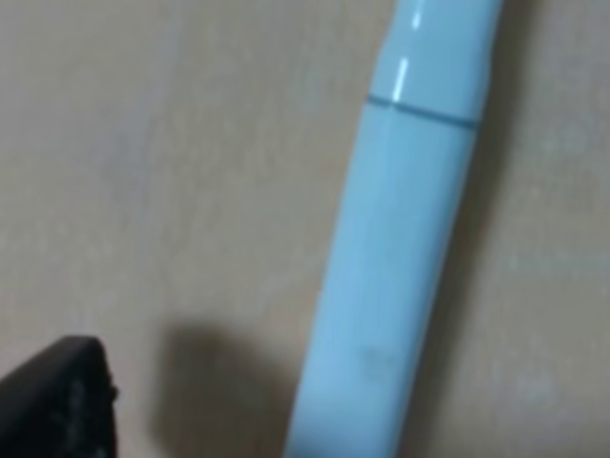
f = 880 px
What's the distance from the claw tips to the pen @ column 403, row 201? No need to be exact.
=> About 3 cm from the pen @ column 403, row 201.
